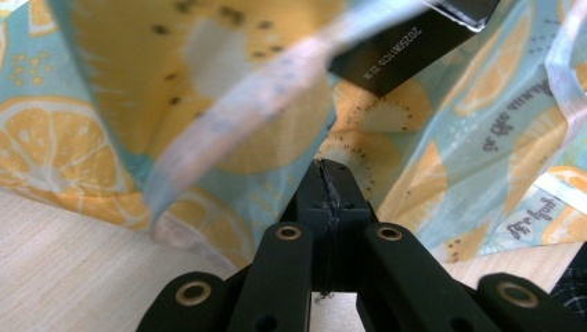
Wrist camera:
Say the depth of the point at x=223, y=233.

I'd say 0.091 m.

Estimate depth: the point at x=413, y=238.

0.068 m from the camera.

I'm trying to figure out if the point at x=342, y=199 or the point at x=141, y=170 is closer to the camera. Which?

The point at x=342, y=199 is closest.

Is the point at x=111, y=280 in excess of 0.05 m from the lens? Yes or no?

Yes

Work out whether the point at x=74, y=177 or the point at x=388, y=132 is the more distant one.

the point at x=388, y=132

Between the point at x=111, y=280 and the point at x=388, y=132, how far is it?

Straight line: 0.117 m.

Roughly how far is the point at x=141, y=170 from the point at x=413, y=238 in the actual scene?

Straight line: 0.087 m.

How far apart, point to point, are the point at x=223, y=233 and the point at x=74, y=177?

That's roughly 0.052 m.

